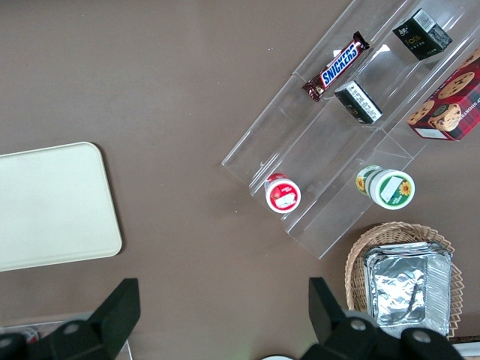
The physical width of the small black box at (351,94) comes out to 3.4 centimeters.
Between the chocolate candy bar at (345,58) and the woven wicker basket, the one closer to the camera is the chocolate candy bar.
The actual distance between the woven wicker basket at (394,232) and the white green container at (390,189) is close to 28.5 centimeters.
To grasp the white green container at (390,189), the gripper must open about 4.7 centimeters.
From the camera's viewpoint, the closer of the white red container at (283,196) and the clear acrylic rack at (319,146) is the white red container.
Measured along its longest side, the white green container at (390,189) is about 7.9 centimeters.
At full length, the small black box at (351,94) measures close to 7.0 centimeters.
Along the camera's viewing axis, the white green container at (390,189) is 39.0 centimeters out.
